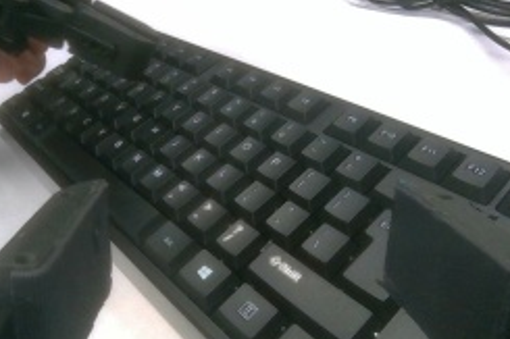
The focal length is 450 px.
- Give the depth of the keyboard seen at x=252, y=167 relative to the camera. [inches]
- 8.2 in
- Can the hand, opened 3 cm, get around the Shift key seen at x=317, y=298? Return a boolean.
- True
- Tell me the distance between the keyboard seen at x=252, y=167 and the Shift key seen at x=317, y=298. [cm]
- 7.2 cm
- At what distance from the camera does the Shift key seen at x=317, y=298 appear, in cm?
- 15.4 cm
